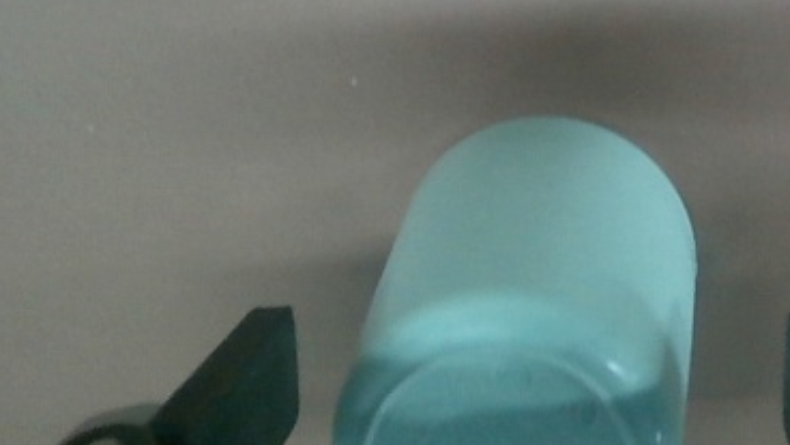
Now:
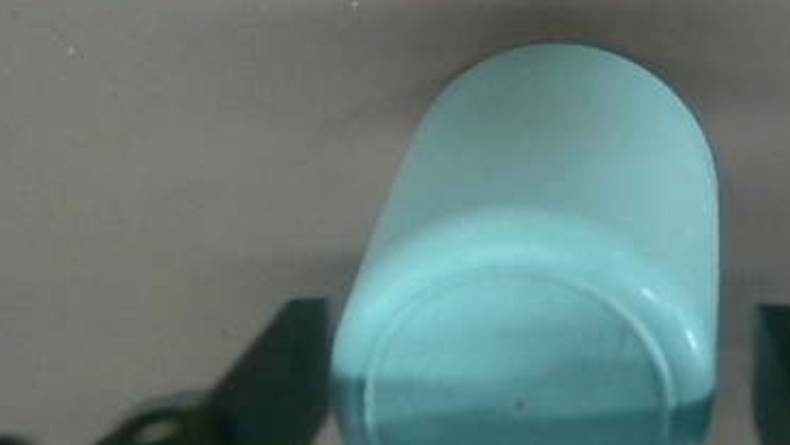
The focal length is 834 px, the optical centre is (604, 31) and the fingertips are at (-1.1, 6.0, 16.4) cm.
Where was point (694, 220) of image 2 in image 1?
[664, 287]
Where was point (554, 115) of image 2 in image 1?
[538, 190]
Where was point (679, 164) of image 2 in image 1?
[651, 236]
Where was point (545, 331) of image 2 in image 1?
[523, 403]
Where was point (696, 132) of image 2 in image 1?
[672, 197]
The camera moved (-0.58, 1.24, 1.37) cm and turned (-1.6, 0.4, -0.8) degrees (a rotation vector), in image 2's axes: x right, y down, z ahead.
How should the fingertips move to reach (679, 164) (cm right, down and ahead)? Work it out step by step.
In image 1: (651, 236)
Lens distortion: small
Corrected for the turn = (651, 236) rotated by (1.6, -0.4, 0.8) degrees = (642, 212)
Disparity in y = 212 − 164 = 48 px
Pixels from centre = 212 − 31 = 181 px
Depth = (focal length × move down − pixels from centre × move ahead) / disparity = (834 × 1.24 − 181 × 1.37) / 48 = (1034.16 − 247.97) / 48 = 786.19 / 48 = 16.4 cm
Right of the camera = (x − centre x) × depth / focal length = (679 − 604) × 16.4 / 834 = 1.5 cm
Down from the camera = (y − centre y) × depth / focal length = (164 − 31) × 16.4 / 834 = 2.6 cm
From the fingertips = (right, down, depth) − fingertips = (1.5, 2.6, 16.4) − (-1.1, 6.0, 16.4) = (2.6, -3.4, 0.0) cm
Between the fingers? no
